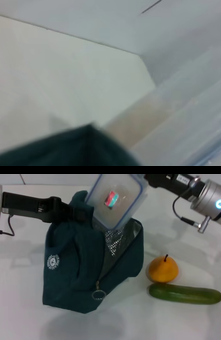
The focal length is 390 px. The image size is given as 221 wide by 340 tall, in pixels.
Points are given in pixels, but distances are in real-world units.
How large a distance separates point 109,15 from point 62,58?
0.386 feet

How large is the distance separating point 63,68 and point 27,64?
8.7cm

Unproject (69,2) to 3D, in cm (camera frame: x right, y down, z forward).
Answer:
(-6.0, -11.6, 57.1)

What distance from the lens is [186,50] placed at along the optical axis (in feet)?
3.417

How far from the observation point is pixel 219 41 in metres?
1.081

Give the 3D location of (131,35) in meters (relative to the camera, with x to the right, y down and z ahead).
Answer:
(0.042, -0.096, 0.793)

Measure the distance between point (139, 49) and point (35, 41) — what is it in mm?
365

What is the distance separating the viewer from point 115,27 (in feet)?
2.369

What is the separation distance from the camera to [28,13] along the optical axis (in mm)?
553

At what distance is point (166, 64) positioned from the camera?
110.0cm

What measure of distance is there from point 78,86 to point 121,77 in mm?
190

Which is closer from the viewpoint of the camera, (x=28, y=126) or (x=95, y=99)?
(x=28, y=126)

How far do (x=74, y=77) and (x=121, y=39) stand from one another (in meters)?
0.209

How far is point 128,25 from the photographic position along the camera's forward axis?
2.423 ft

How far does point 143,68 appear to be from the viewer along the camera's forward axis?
92.9cm

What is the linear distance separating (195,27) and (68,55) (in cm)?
37.8

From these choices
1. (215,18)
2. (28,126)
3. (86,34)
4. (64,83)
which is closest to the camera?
(28,126)

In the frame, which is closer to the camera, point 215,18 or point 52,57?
point 52,57

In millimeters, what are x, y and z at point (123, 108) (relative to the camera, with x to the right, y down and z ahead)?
(24, 47, 711)

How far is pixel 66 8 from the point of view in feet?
1.912

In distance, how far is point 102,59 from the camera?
0.748 meters

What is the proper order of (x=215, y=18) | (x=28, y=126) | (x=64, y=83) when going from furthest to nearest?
(x=215, y=18)
(x=64, y=83)
(x=28, y=126)

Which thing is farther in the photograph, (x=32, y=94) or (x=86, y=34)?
(x=86, y=34)
